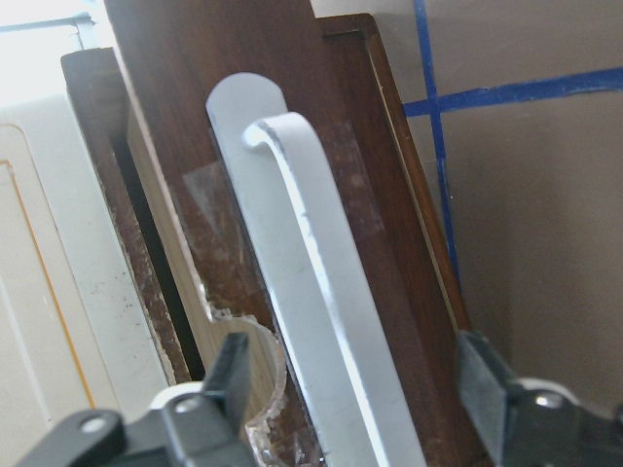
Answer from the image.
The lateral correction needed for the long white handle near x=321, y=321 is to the left.
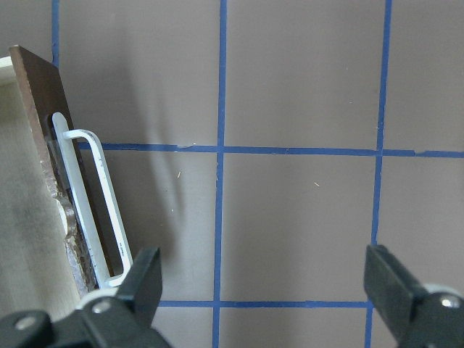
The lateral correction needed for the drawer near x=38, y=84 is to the left.
